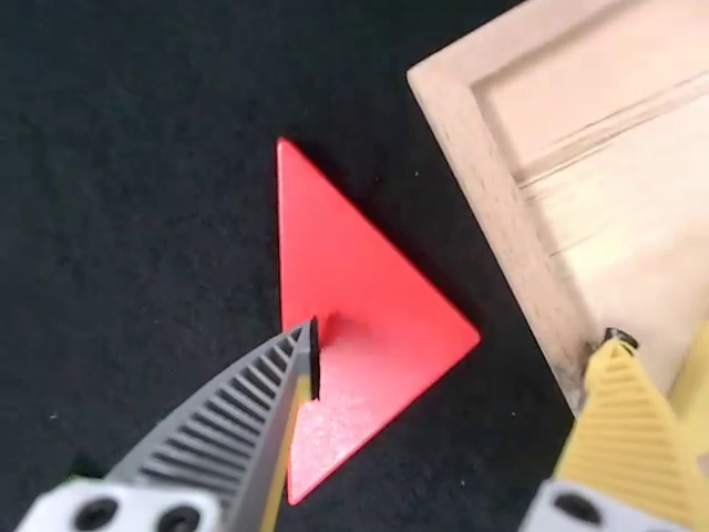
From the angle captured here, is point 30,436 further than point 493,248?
Yes

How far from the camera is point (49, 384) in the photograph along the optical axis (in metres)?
0.141

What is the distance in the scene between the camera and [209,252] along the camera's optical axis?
12.9 centimetres

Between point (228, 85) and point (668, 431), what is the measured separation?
116 millimetres

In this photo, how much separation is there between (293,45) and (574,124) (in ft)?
0.219

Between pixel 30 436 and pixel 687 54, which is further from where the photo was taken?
pixel 30 436

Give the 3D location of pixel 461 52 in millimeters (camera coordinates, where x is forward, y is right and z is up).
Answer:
(109, 26, 45)

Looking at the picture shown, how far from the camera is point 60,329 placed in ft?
0.452

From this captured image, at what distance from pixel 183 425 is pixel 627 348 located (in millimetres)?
94

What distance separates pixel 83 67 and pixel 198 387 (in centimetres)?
8.6

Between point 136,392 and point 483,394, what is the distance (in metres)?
0.093

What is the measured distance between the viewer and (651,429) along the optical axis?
0.091 m

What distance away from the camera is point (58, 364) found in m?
0.140

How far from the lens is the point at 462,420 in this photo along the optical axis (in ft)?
0.428

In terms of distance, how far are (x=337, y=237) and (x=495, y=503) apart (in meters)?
0.082

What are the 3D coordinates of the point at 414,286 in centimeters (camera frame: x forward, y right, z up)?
(12.4, 1.8, -0.7)

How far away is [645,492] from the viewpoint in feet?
0.256

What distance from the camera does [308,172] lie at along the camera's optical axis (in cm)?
12.0

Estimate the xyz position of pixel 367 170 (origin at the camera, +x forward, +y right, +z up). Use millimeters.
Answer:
(125, 6, 22)

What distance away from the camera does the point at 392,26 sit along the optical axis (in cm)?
11.7

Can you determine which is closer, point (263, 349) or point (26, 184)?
point (263, 349)
